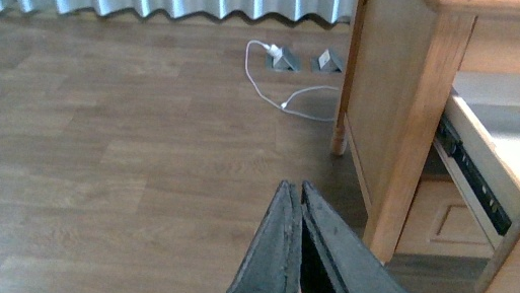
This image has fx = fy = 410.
In this image, the depth of the drawer located at <493, 172> is roughly 372 millimeters.
